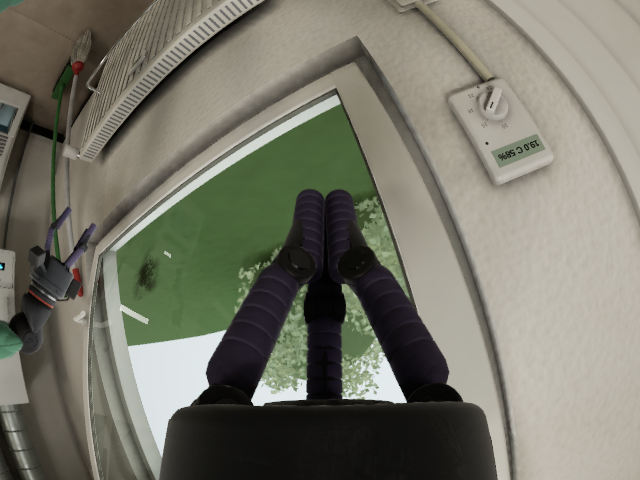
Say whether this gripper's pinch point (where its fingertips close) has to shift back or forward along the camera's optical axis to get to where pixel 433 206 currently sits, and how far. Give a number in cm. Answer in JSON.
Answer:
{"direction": "forward", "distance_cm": 12.9}

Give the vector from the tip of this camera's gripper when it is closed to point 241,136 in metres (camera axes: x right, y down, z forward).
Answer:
(-0.147, -0.181, 0.343)

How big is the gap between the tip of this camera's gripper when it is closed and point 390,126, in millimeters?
247

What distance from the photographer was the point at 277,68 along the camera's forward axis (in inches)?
17.26

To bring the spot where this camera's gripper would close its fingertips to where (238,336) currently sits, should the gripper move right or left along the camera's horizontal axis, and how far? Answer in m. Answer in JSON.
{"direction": "left", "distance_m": 0.023}

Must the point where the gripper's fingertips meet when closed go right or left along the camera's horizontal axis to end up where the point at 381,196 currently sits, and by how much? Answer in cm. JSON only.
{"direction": "right", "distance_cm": 6.5}

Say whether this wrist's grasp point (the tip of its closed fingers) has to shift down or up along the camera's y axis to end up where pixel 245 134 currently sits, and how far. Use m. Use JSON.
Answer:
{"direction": "up", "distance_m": 0.183}

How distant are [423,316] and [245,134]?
1.387 feet

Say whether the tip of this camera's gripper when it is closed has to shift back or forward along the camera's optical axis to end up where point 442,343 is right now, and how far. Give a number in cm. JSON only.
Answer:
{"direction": "forward", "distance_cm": 8.0}

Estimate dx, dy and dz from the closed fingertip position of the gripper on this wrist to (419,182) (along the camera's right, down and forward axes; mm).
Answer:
(103, -51, 145)

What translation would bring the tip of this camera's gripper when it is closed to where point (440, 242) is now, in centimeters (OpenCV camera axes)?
(11.1, 1.2, 11.3)

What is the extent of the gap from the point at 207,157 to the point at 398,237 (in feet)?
1.380

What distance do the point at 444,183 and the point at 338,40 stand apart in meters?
0.318

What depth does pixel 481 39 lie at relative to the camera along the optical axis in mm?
292

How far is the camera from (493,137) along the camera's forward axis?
260 mm

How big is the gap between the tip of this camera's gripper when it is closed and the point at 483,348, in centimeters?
17.9

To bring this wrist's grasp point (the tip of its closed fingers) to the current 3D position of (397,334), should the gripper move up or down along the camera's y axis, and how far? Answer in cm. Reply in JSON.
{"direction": "down", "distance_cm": 3.5}

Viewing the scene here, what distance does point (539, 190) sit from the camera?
0.250 m

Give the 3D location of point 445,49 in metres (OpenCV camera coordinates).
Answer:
(0.188, -0.286, 0.315)

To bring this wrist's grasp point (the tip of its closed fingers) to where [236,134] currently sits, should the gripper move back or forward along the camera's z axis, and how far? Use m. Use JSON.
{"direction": "forward", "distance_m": 0.355}
